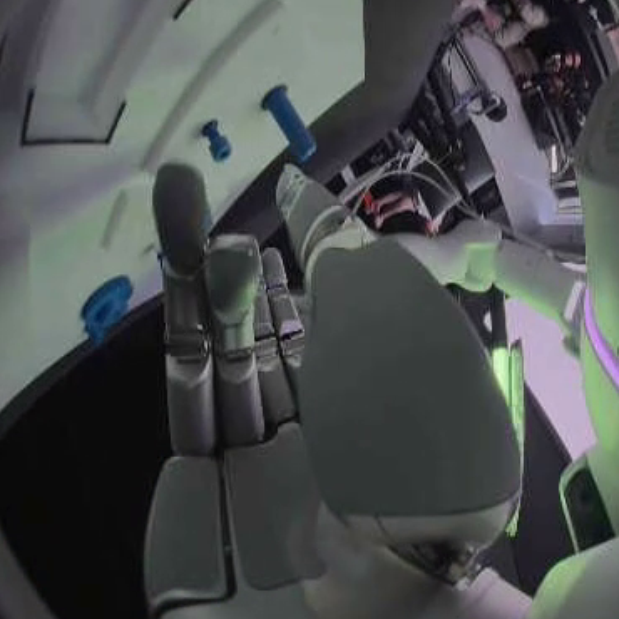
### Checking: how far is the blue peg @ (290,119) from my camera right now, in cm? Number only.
13.4

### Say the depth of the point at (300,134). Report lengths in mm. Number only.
138

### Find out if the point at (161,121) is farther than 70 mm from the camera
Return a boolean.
true

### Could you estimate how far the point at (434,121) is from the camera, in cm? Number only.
44.4

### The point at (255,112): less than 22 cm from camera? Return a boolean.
true

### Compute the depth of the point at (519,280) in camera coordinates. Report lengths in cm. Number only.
32.1

